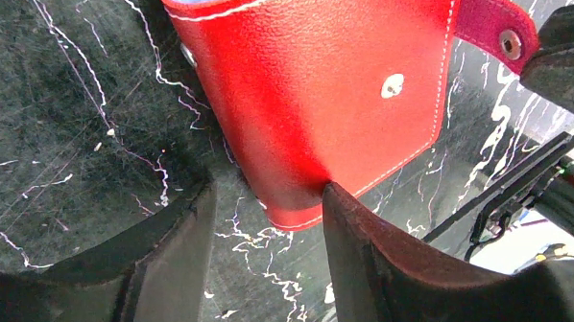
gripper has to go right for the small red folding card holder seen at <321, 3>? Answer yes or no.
Yes
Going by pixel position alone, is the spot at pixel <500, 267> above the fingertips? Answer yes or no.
No
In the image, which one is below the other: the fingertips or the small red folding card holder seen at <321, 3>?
The fingertips
